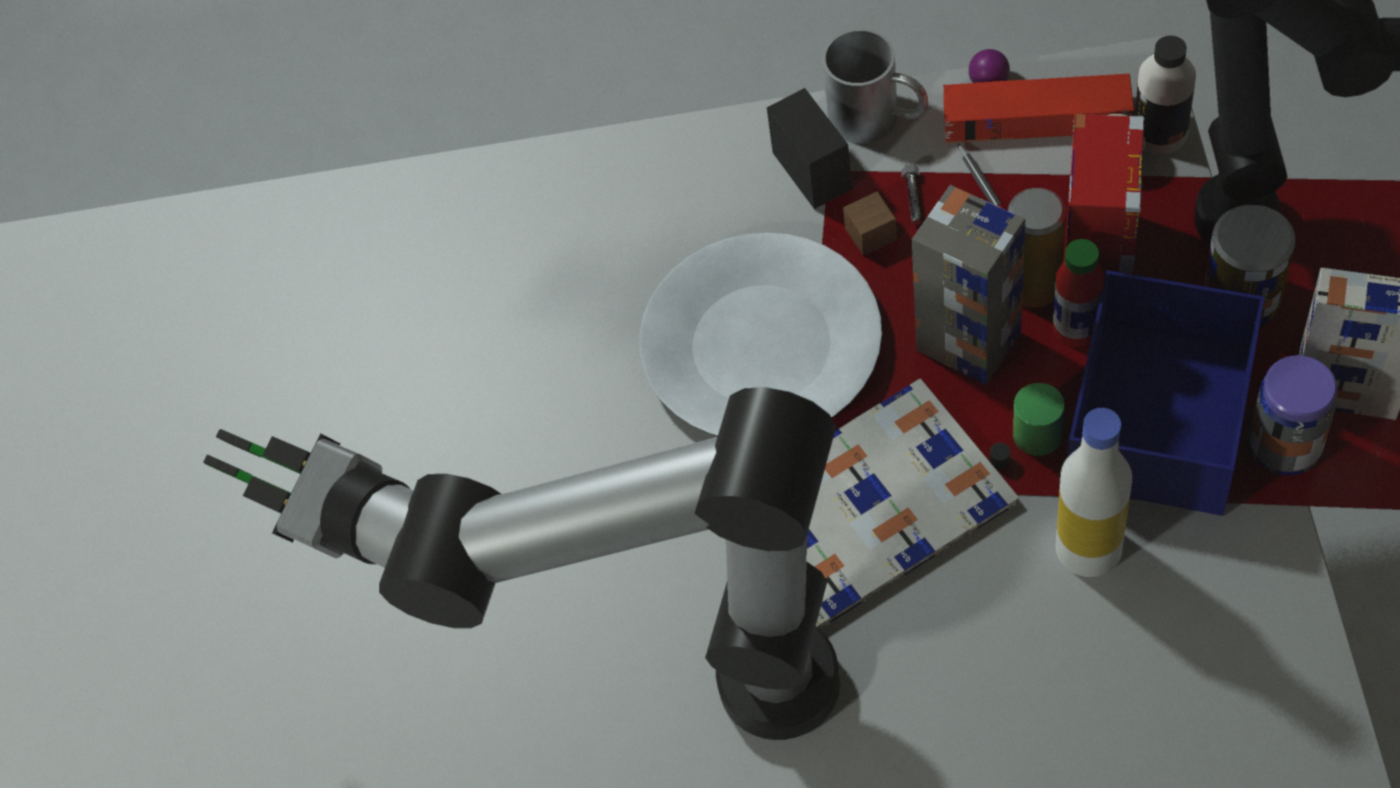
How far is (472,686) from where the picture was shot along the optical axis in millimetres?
1954

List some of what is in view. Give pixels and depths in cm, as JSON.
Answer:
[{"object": "ball", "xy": [989, 66], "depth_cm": 219.0}, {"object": "box", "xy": [809, 148], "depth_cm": 211.5}]

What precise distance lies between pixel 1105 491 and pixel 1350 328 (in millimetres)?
272

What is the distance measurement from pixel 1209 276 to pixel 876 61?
41.6 centimetres

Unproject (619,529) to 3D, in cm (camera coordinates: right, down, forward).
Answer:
(-5.9, 9.9, 156.4)

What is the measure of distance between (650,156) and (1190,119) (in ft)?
1.812

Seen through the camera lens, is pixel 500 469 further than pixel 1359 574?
No

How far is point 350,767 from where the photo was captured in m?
1.927

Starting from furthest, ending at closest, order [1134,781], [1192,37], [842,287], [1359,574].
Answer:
[1192,37] > [1359,574] > [842,287] > [1134,781]

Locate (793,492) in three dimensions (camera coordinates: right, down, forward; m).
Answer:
(0.066, 0.069, 1.512)

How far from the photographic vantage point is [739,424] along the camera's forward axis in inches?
60.49

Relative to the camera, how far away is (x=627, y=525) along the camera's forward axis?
1.561m

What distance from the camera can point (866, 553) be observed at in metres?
1.964

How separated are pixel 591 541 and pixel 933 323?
1.836 ft

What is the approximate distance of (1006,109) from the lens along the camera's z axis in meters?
2.165

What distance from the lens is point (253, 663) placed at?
1.989 m

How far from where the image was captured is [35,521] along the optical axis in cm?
209.1

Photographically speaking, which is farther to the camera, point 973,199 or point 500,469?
point 500,469
